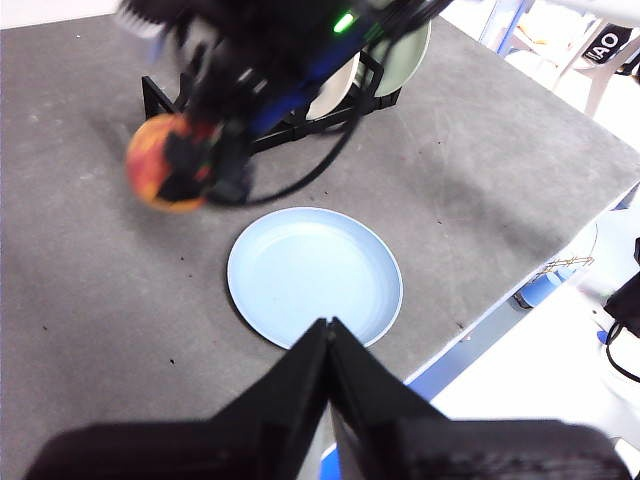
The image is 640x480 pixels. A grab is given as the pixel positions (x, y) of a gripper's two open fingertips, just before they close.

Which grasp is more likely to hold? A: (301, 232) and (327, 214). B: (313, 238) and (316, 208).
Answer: B

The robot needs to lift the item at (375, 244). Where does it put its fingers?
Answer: [[310, 201], [311, 245]]

